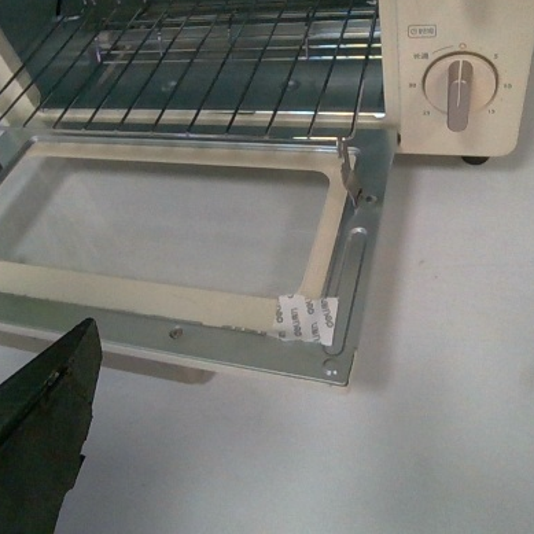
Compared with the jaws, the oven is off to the left.
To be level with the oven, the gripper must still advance 25 centimeters.
